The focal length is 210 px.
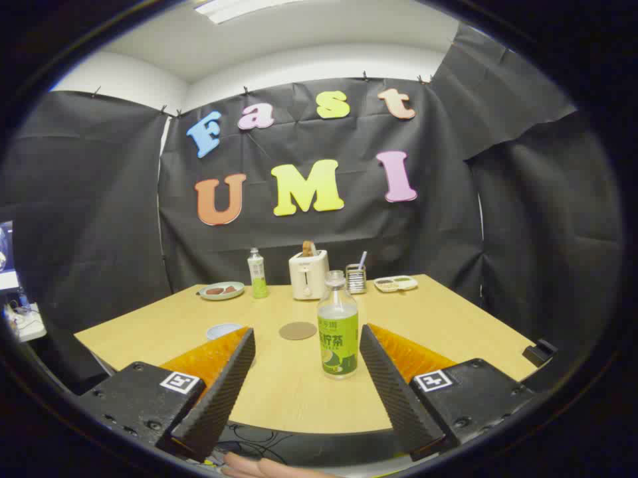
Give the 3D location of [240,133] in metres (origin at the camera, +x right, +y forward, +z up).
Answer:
(-0.434, 1.018, 0.692)

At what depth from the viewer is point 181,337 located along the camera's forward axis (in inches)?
16.16

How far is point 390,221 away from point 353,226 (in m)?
0.177

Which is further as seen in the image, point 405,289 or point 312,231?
point 312,231

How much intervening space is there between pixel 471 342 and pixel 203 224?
122.8 cm

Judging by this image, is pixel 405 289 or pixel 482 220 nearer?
pixel 405 289

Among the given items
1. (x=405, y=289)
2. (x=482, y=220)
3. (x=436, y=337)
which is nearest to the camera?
(x=436, y=337)

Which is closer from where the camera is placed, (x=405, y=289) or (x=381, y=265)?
(x=405, y=289)

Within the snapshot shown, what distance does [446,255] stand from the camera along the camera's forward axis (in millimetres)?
931

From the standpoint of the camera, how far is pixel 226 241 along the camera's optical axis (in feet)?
3.337

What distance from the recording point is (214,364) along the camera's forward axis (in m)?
0.086

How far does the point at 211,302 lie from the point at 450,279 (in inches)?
43.17

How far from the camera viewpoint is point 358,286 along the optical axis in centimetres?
74.1

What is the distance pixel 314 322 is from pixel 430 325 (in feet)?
0.981

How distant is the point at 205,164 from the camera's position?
1031 mm

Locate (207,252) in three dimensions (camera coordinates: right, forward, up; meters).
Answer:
(-0.586, 1.015, -0.080)

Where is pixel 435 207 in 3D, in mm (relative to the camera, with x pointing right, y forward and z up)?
(578, 937, 181)

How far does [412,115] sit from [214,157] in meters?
1.166

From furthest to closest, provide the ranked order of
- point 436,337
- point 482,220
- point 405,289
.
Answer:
point 482,220, point 405,289, point 436,337

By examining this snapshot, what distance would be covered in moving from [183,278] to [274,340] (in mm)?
886

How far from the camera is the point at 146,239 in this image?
0.886 m

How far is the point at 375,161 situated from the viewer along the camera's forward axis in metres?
0.978

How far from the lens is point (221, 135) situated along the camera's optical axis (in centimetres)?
102.4
